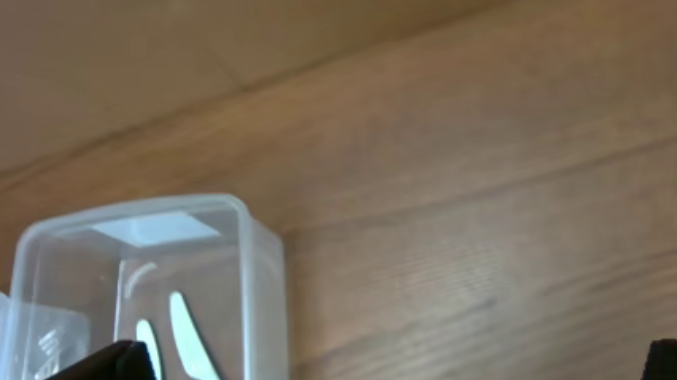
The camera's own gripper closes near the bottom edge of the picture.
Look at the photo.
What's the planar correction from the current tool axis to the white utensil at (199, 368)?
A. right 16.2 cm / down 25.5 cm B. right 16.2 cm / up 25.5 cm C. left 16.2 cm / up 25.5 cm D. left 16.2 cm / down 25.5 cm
D
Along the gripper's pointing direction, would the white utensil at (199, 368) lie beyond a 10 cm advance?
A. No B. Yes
B
